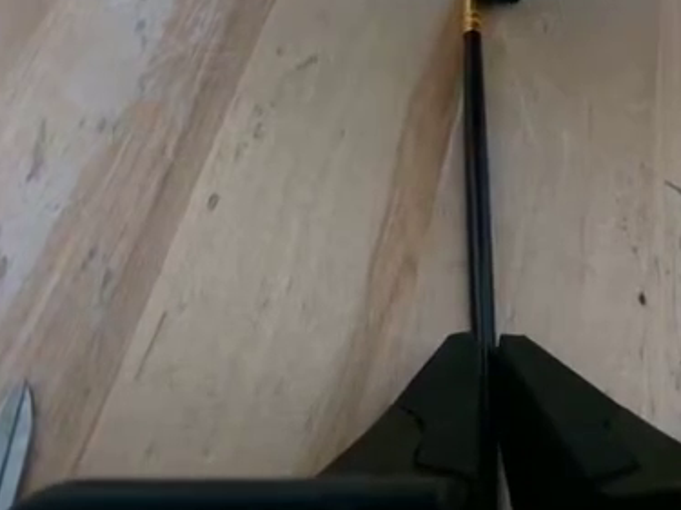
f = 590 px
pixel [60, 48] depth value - 0.124 meters.
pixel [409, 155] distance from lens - 0.116 meters.
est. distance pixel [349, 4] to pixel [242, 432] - 0.090 meters.
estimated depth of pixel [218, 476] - 0.098 meters.
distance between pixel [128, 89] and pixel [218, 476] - 0.075 meters.
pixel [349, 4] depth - 0.128 meters.
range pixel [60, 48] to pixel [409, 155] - 0.072 meters.
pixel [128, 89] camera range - 0.121 meters.
